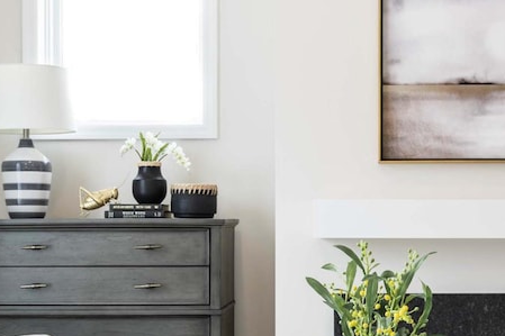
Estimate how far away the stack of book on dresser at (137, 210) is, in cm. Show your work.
Edge pixels: (105, 210), (170, 211)
Physical size ≈ 24.4 cm
Size in the image = √((170 − 105)² + (211 − 210)²) = 65 px
Focal length ≈ 890 px
Distance = focal length × physical size ÷ size in the image = 890 × 24.4 ÷ 65 = 334.1 cm
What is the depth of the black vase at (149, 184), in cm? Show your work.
Edge pixels: (149, 163), (149, 206)
Physical size ≈ 16.7 cm
Size in the image = 206 − 163 = 43 px
Distance = focal length × physical size ÷ size in the image = 890 × 16.7 ÷ 43 = 345.7 cm
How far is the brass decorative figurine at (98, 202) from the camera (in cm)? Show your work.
Edge pixels: (79, 198), (118, 198)
Physical size ≈ 15.3 cm
Size in the image = 118 − 79 = 39 px
Distance = focal length × physical size ÷ size in the image = 890 × 15.3 ÷ 39 = 349.2 cm
